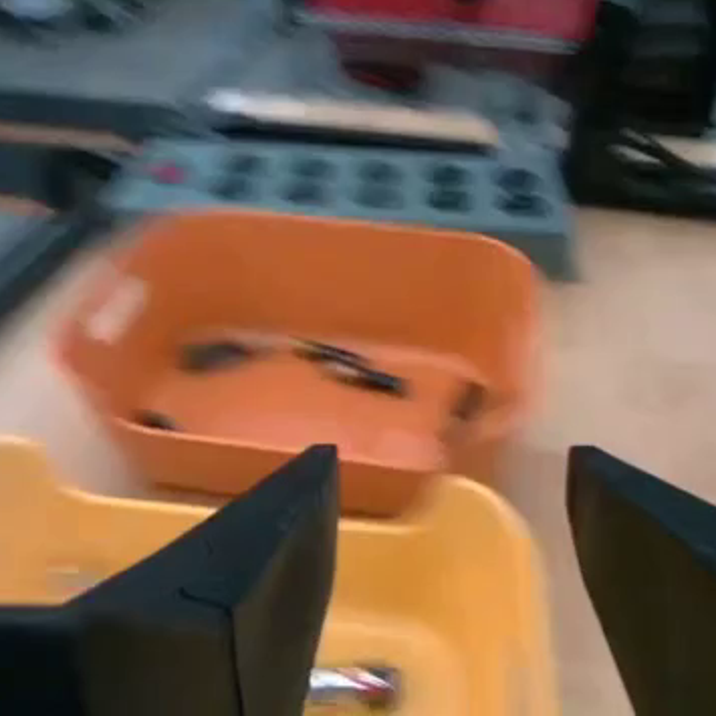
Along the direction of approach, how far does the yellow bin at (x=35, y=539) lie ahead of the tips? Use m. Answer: ~0.112 metres.
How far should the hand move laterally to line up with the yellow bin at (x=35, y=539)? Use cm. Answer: 15.2 centimetres to the left.
